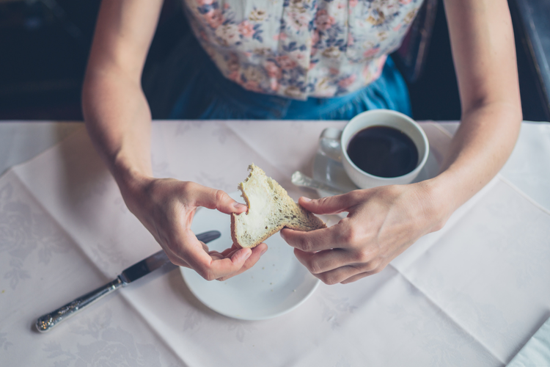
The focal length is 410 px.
Camera distance of the white ceramic plate at x=253, y=283? -> Roughly 39.3 centimetres
Does the width of the white coffee cup at x=364, y=121 exceed 4 centimetres? (yes/no) -> Yes
At what distance from the camera does the blue skirt at x=232, y=100 appear? -> Roughly 58.8 centimetres
how long the white coffee cup at x=364, y=121 in real life -> Roughly 11.5 centimetres
What would a ruler say the butter knife at x=114, y=285 is, lengthwise? -> Roughly 19.5 centimetres
The blue skirt at x=232, y=100 from the white ceramic plate at x=253, y=283, distance? -> Roughly 29.4 centimetres
